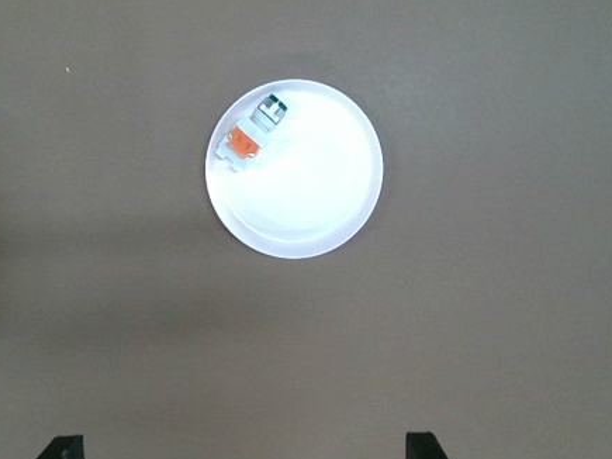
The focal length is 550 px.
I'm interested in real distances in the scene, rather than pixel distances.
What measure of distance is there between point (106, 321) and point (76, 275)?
0.06 m

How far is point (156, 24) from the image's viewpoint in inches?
22.07

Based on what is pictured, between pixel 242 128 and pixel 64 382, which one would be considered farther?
pixel 64 382

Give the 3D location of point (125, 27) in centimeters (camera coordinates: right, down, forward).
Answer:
(-18.6, -20.8, 55.9)

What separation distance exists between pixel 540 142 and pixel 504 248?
12.0 cm

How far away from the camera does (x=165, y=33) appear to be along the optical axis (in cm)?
56.2

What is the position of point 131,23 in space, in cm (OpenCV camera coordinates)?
(-18.0, -21.3, 55.9)

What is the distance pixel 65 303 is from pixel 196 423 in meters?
0.20

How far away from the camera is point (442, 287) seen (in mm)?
616

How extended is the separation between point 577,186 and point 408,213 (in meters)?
0.19

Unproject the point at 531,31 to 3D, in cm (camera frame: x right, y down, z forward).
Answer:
(23.5, -20.7, 58.4)

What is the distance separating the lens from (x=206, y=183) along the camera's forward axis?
58.6 centimetres

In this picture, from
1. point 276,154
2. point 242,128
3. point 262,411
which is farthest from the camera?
point 262,411

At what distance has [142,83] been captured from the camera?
0.57 meters

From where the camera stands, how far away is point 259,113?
0.55 m

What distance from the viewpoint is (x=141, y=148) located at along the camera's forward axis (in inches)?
22.71

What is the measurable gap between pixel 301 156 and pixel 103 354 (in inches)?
12.36

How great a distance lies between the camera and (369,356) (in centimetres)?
62.2

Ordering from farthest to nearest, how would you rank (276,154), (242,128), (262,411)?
1. (262,411)
2. (276,154)
3. (242,128)

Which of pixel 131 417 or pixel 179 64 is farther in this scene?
pixel 131 417

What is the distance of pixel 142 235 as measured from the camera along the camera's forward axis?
1.930 feet

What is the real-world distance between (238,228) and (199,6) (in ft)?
0.77

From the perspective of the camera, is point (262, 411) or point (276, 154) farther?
point (262, 411)
